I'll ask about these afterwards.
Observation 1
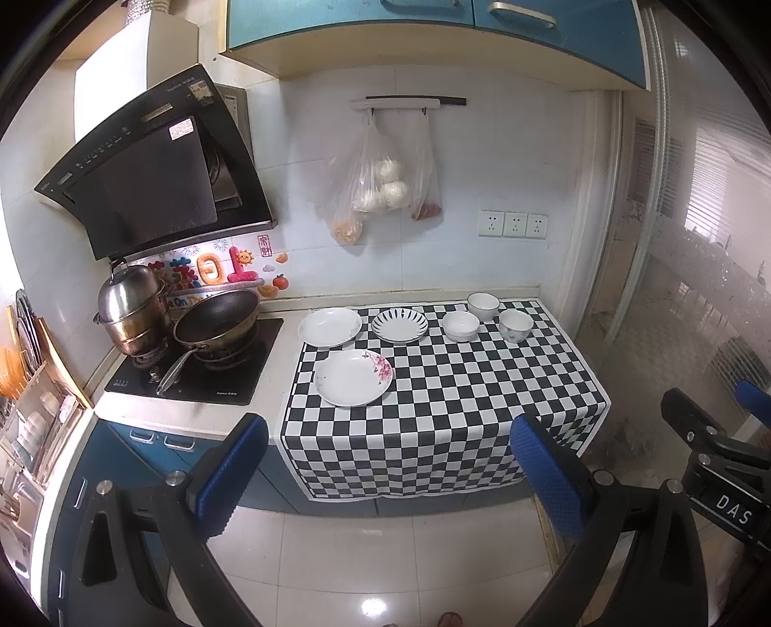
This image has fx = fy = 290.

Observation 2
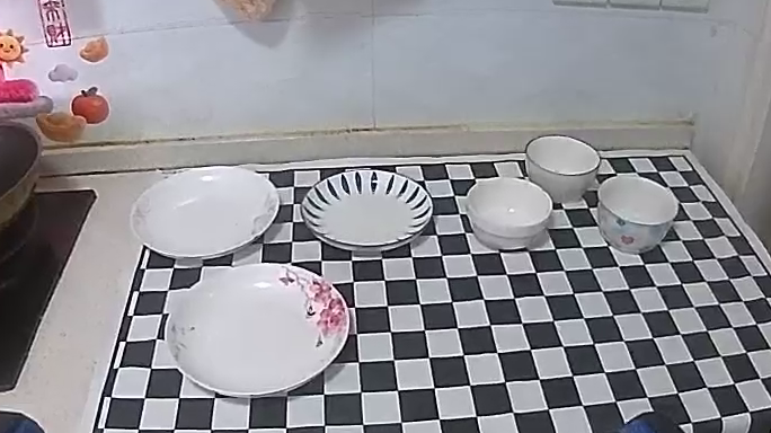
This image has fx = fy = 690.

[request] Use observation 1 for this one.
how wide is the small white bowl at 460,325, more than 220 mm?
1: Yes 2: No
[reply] 2: No
